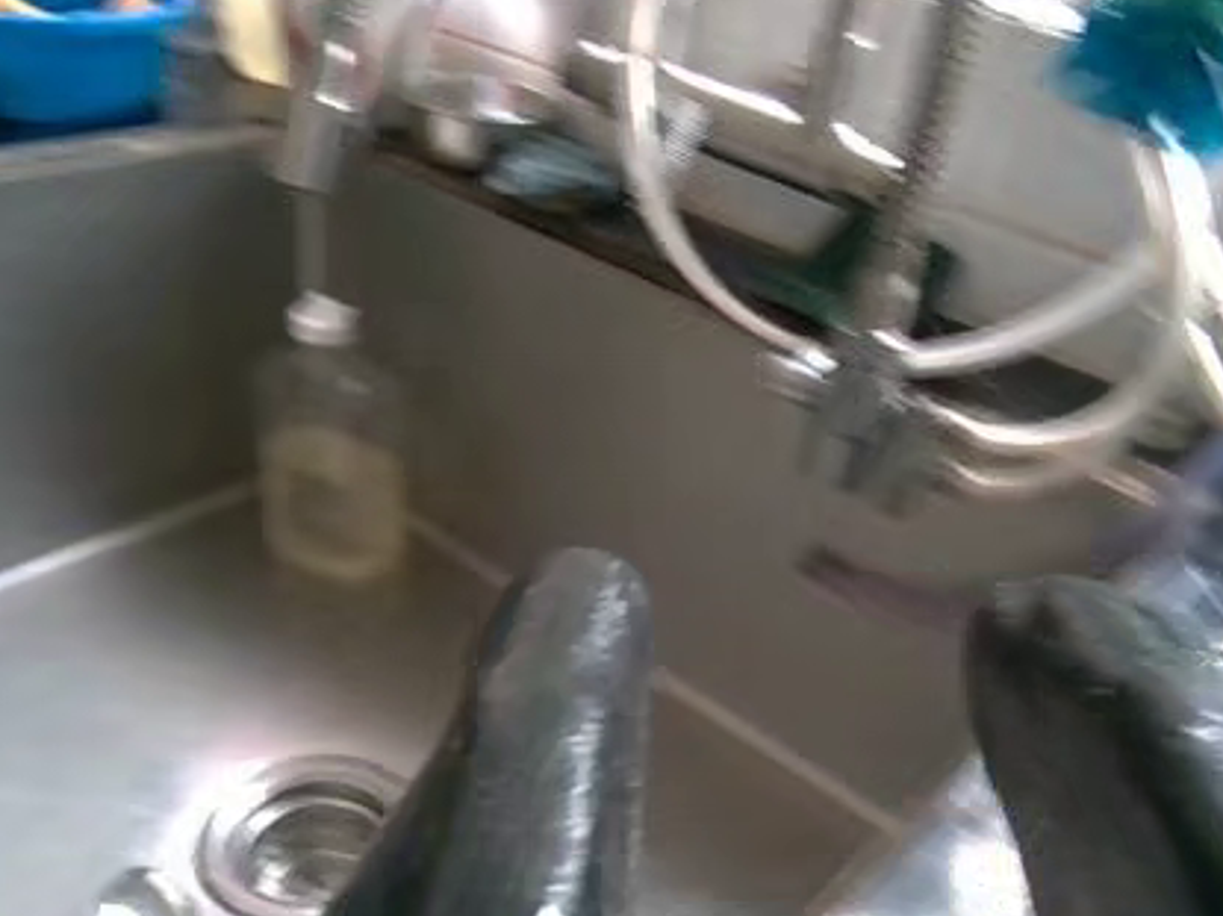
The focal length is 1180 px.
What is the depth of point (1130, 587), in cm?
40.3
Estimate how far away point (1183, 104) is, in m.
0.294
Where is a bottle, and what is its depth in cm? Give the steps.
Position in the image: (328, 399)
Endpoints: (262, 441), (400, 433)
Span in the image = √((400 − 262)² + (441 − 433)²) = 138 px
Physical span ≈ 7.9 cm
Distance = focal length × physical span / span in the image = 1180 × 7.9 / 138 = 67.6 cm
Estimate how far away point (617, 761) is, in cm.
7.1
